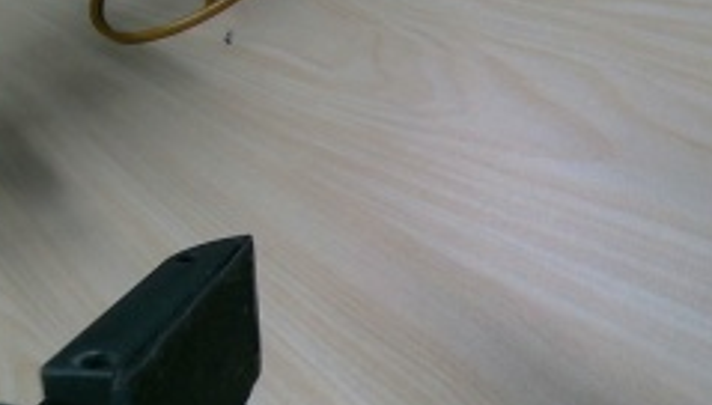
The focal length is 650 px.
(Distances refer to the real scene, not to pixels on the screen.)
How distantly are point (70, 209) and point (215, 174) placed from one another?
7.8 cm

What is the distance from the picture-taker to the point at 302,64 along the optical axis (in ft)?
0.93

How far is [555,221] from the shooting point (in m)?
0.18

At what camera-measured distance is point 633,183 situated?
0.17 meters

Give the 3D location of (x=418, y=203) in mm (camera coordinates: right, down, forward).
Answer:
(21, 1, 207)

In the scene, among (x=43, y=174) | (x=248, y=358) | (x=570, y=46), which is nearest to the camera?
(x=248, y=358)

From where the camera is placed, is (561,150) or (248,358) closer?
(248,358)

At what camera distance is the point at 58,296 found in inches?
10.60

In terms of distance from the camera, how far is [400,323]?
18.5 cm

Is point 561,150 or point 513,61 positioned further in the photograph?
point 513,61

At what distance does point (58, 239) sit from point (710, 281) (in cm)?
25.5

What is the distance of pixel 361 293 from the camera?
198 millimetres

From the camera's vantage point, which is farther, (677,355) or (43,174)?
(43,174)

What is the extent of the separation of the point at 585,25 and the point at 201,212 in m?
0.16

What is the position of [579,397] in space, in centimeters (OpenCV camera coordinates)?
(5.4, 4.7, 14.8)

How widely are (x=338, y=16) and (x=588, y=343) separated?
0.19 meters

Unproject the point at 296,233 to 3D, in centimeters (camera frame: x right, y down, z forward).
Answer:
(-1.9, 1.1, 22.6)

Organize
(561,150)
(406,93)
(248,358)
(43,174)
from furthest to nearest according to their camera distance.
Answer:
(43,174) > (406,93) > (561,150) > (248,358)

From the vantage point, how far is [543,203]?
0.603 ft

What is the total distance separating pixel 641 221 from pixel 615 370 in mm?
42

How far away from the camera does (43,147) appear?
346 millimetres

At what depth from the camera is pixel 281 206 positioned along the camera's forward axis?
23.7 centimetres

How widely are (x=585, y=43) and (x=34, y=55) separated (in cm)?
34.1
